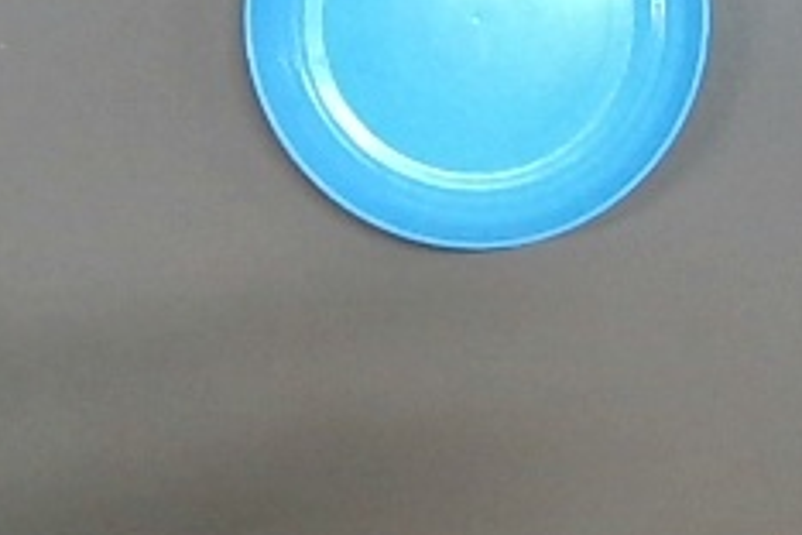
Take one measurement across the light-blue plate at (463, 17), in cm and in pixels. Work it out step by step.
True size ≈ 19.7 cm
Opposite edges: (248, 17), (707, 17)
Apparent size = 707 - 248 = 459 px
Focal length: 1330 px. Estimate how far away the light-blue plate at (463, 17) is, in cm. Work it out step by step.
Depth = focal length * true size / apparent size = 1330 * 19.7 / 459 = 57.1 cm
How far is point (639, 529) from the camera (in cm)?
59.3
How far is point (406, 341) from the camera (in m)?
0.59
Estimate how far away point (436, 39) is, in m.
0.58
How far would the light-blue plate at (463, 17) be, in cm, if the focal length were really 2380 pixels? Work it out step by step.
Depth = focal length * true size / apparent size = 2380 * 19.7 / 459 = 102.1 cm
